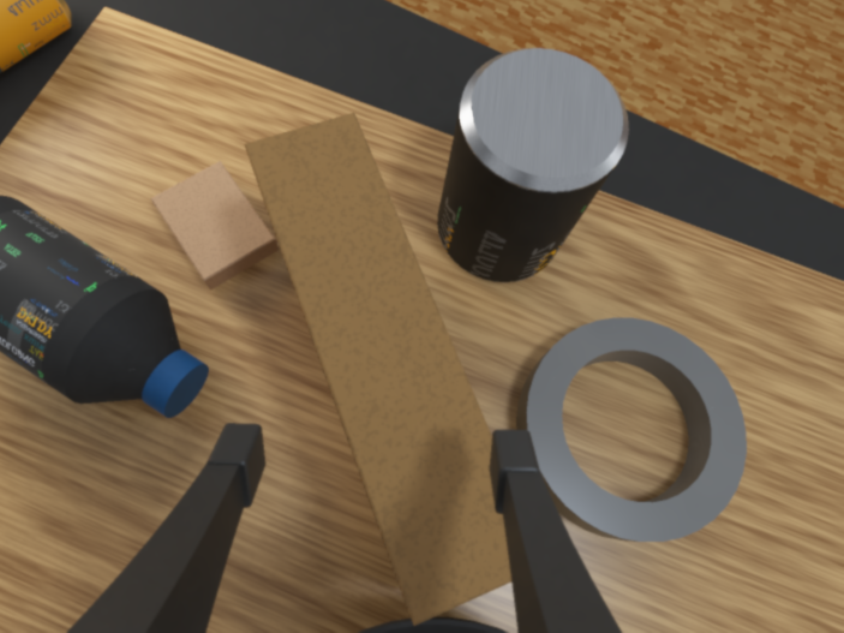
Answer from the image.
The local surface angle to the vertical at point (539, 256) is 0 degrees.
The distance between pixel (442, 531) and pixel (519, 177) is 5.6 inches.
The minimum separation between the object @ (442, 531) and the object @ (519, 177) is 1.6 inches.
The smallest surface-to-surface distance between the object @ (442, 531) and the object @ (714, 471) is 1.4 inches.
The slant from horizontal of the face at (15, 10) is 60 degrees.
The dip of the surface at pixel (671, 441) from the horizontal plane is 0 degrees.
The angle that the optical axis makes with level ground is 71 degrees.
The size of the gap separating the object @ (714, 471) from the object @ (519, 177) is 1.6 inches.
